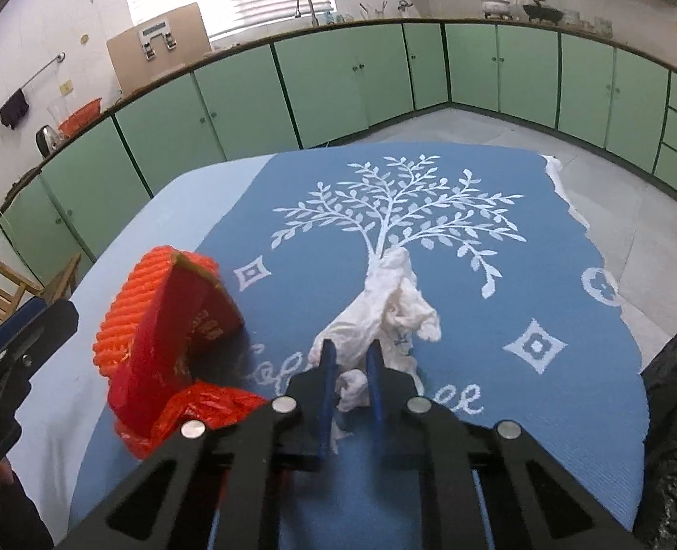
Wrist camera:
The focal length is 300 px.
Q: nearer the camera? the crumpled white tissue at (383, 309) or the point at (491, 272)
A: The crumpled white tissue at (383, 309).
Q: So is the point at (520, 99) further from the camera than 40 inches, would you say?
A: Yes.
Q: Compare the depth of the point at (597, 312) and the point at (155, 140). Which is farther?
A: The point at (155, 140).
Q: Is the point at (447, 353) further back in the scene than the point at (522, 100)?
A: No.
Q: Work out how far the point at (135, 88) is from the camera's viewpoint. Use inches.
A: 40.6 inches.
